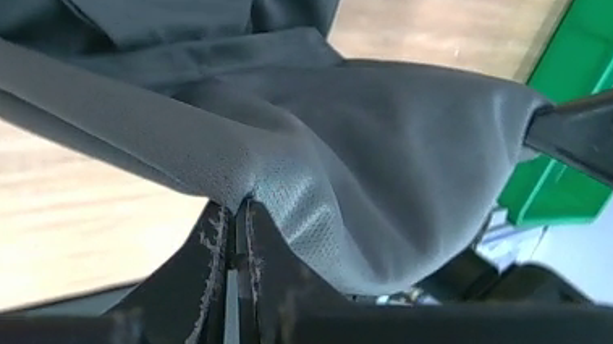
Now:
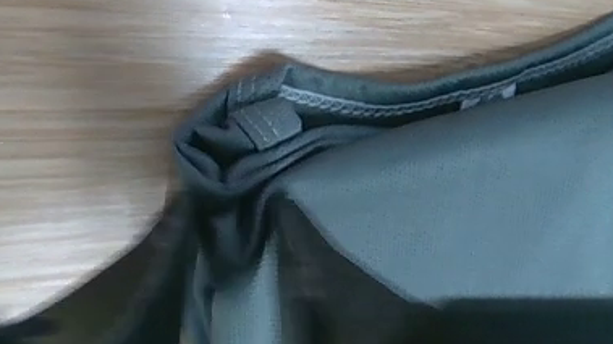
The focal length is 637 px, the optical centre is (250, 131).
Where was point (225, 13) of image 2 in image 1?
out of view
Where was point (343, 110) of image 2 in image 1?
out of view
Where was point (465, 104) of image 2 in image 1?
out of view
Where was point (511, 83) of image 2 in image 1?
out of view
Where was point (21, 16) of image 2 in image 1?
out of view
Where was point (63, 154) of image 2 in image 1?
out of view
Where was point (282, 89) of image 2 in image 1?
out of view
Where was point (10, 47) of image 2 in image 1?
out of view
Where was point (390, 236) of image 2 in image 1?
out of view
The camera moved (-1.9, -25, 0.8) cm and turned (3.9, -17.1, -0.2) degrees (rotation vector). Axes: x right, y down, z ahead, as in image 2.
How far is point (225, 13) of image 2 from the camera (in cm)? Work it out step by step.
In image 1: out of view, so can't triangulate
Depth by eye ≈ 14.6 cm
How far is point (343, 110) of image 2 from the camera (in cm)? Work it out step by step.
In image 1: out of view, so can't triangulate
Depth by eye ≈ 16.6 cm
